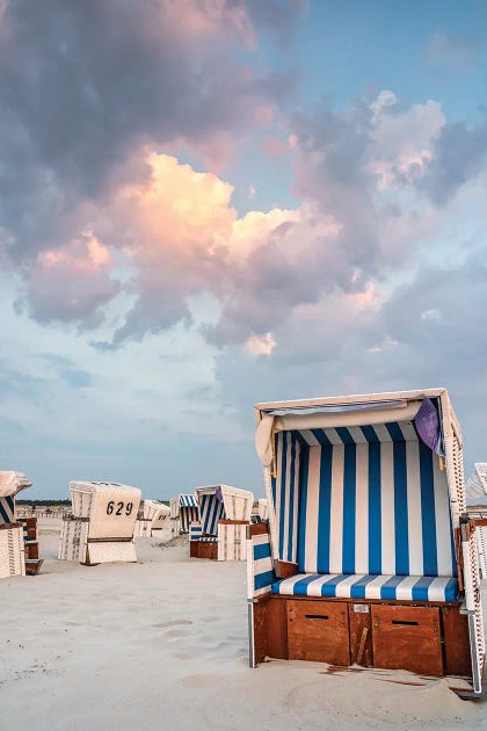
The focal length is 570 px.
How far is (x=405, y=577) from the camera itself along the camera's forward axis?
5294mm

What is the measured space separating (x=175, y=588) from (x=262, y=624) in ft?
17.3

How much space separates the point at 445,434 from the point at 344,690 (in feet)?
6.75

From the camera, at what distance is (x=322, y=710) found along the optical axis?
11.8 feet

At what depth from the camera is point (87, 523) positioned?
13354 millimetres

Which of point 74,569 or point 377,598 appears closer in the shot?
point 377,598

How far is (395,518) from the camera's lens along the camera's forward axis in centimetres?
566

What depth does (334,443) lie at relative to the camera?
20.1ft

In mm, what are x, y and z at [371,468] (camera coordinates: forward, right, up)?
(5947, 1349, -1090)

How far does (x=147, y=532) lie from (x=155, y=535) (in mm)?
424

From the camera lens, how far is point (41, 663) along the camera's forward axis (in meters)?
4.77

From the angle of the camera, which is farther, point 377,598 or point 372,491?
point 372,491

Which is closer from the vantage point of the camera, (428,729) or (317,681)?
(428,729)

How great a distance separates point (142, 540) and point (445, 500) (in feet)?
68.9

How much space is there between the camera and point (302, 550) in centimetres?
583

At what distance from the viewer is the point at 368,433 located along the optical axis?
5885 mm

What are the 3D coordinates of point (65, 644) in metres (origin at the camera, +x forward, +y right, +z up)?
(5.49, -1.76, -2.77)

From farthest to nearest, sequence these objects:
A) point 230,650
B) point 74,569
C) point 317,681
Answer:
point 74,569, point 230,650, point 317,681

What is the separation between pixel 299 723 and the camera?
337cm

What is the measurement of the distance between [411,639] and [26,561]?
29.6ft

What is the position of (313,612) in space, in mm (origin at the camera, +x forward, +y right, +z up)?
(4747, 597, -2104)

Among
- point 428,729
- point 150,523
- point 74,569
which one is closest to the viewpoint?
point 428,729

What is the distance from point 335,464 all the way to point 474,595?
2030 mm
